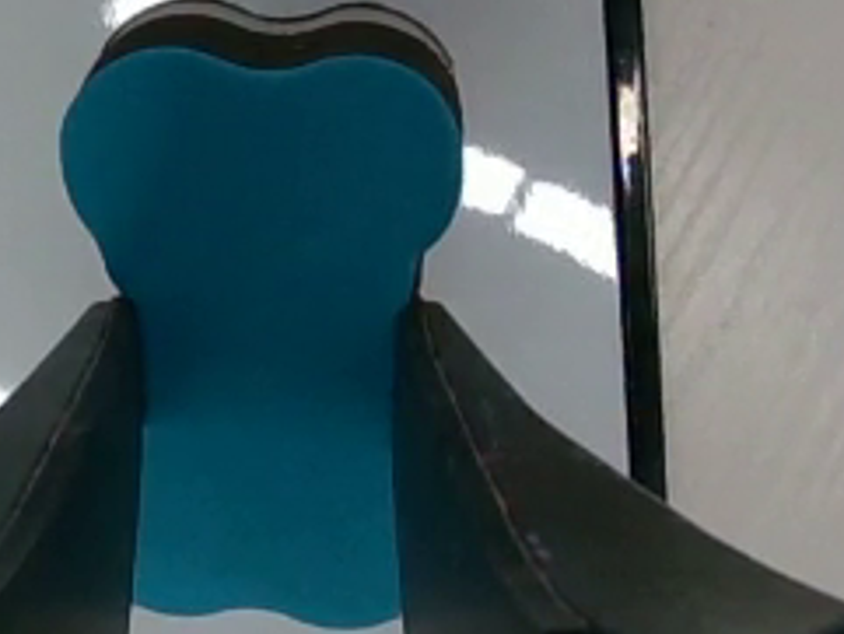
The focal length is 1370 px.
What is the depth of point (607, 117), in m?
0.213
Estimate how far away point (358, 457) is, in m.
0.151
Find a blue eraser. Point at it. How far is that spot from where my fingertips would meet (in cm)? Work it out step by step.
Where the fingertips would meet: pixel (264, 338), depth ≈ 14.9 cm
Blue eraser: pixel (260, 166), depth ≈ 13.8 cm
Ahead = object depth - fingertip depth = 13.8 - 14.9 = -1.1 cm
Right of the fingertips ≈ 0.0 cm
Down from the fingertips ≈ -1.9 cm
Distance = sqrt(ahead^2 + right^2 + down^2) = sqrt((-1.1)^2 + 0.0^2 + (-1.9)^2) = 2.2 cm
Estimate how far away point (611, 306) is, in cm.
21.8
